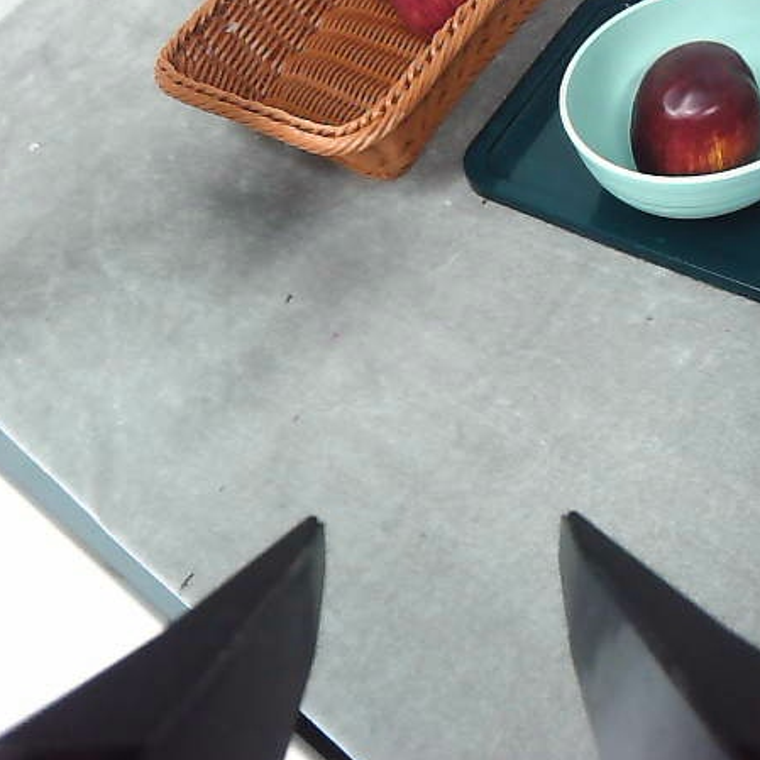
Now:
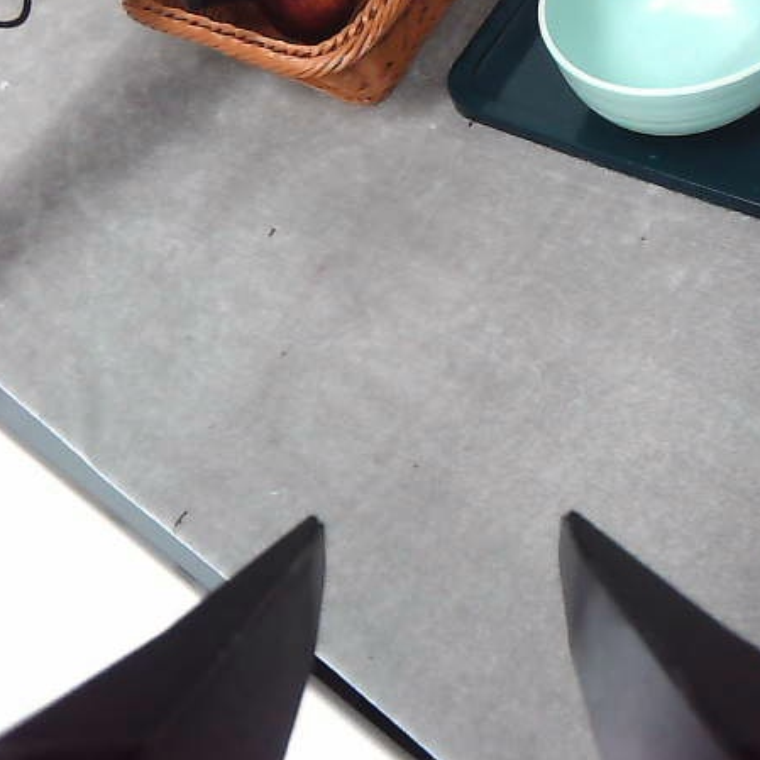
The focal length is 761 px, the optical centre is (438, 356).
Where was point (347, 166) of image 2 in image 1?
[364, 238]
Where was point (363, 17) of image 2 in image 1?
[386, 101]
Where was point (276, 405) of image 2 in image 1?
[286, 469]
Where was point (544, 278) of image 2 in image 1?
[553, 353]
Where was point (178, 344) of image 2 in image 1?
[192, 405]
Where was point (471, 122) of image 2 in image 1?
[485, 200]
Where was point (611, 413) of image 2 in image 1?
[618, 490]
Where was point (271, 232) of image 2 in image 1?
[288, 299]
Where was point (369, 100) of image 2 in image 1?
[387, 176]
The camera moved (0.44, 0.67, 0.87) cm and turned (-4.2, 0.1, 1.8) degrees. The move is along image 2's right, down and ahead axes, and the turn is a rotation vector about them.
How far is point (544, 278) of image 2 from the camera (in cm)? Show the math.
In image 1: (553, 353)
Lens distortion: small
Corrected for the turn = (553, 353) rotated by (4.2, -0.1, -1.8) degrees = (551, 294)
Parallax in y = 294 - 278 = 16 px
Pixels from centre = 294 - 356 = -62 px
Depth = (focal length · move down - pixels from centre · move ahead) / parallax = (761 · 0.67 - (-62) · 0.87) / 16 = (509.87 - (-53.94)) / 16 = 563.81 / 16 = 35.2 cm
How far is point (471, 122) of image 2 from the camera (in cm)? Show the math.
In image 1: (485, 200)
Lens distortion: small
Corrected for the turn = (485, 200) rotated by (4.2, -0.1, -1.8) degrees = (479, 139)
Parallax in y = 139 - 122 = 17 px
Pixels from centre = 139 - 356 = -217 px
Depth = (focal length · move down - pixels from centre · move ahead) / parallax = (761 · 0.67 - (-217) · 0.87) / 17 = (509.87 - (-188.79)) / 17 = 698.66 / 17 = 41.1 cm
